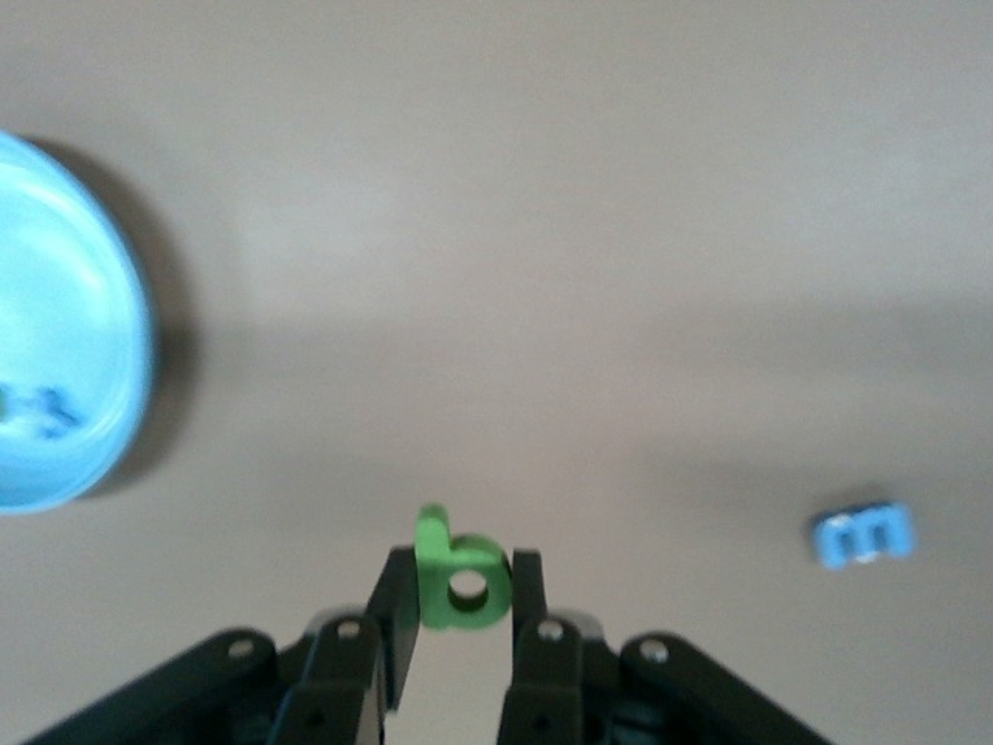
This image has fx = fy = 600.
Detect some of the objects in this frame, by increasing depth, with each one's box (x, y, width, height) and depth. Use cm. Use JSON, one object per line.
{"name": "blue plastic toy piece", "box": [813, 503, 102, 67], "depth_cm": 26.7}
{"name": "blue plate", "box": [0, 132, 154, 380], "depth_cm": 31.5}

